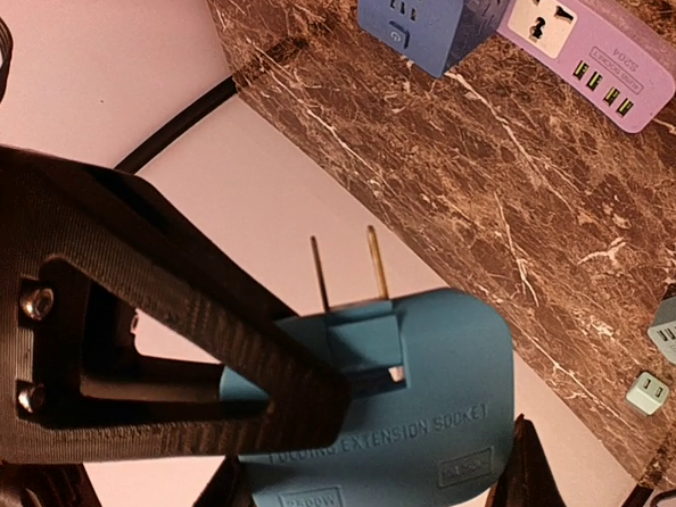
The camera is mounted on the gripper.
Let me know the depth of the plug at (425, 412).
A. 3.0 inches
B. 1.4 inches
A
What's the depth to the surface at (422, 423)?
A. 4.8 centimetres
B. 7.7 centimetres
B
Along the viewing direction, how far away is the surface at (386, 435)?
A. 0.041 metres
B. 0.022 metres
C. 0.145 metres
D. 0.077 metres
D
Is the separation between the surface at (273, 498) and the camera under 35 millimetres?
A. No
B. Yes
A
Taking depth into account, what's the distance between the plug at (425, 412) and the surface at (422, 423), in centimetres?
0.3 centimetres
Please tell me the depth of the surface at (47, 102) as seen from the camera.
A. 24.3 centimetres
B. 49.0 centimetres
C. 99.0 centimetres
B
